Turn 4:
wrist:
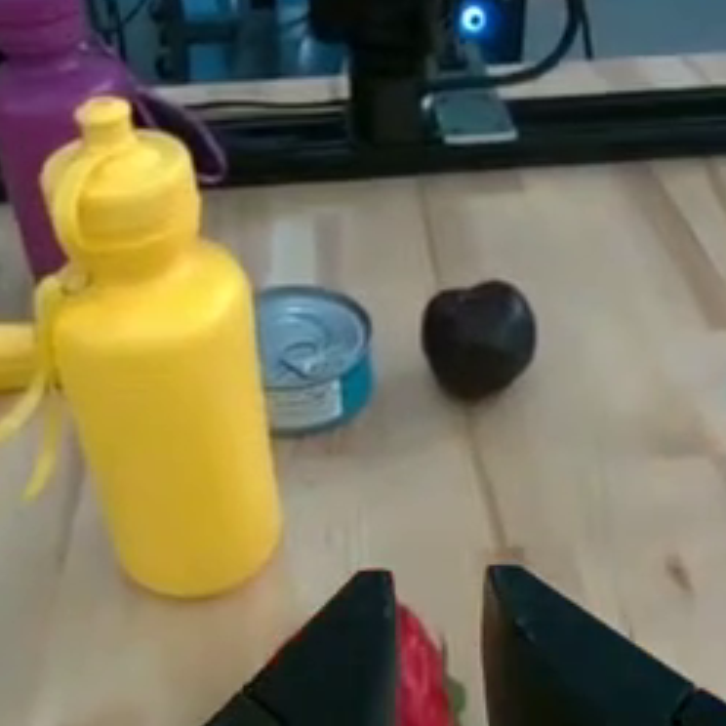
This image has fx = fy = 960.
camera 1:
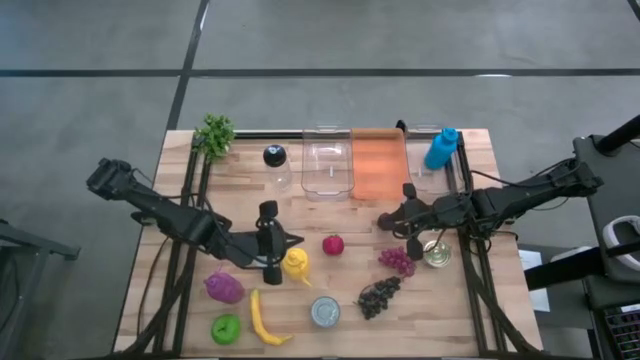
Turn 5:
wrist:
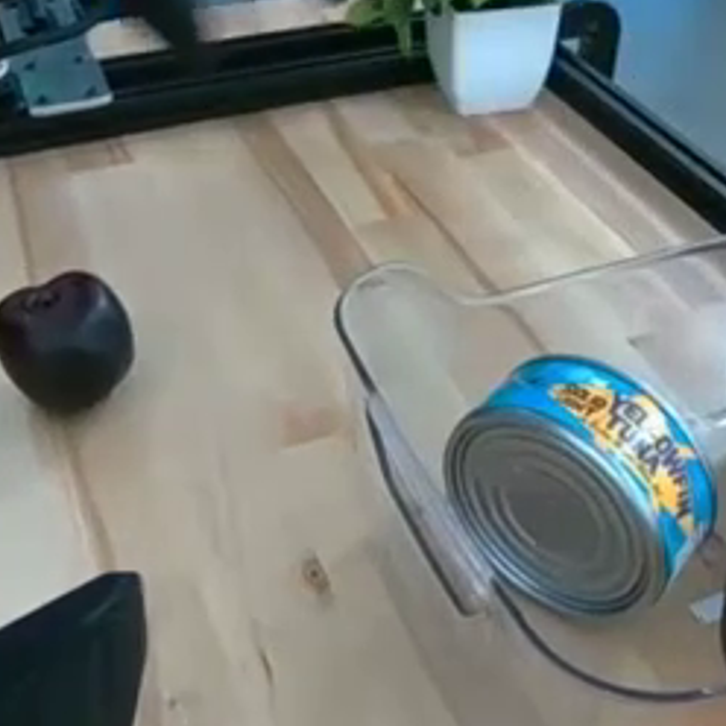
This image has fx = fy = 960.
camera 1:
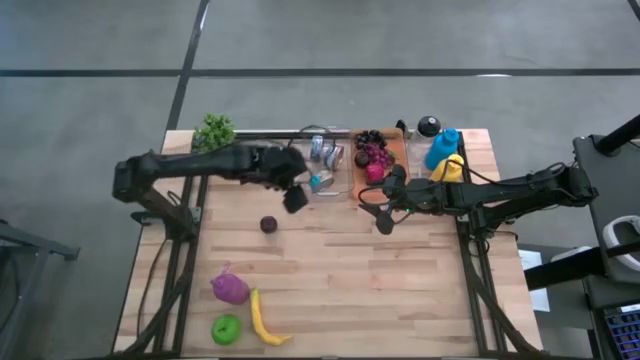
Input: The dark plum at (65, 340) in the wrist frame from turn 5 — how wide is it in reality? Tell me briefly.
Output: My estimate is 5.4 centimeters.
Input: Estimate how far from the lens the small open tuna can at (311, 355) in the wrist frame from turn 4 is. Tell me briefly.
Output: 46.6 centimeters, roughly.
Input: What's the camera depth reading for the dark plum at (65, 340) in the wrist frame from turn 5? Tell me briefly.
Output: I'd say 38.1 centimeters.
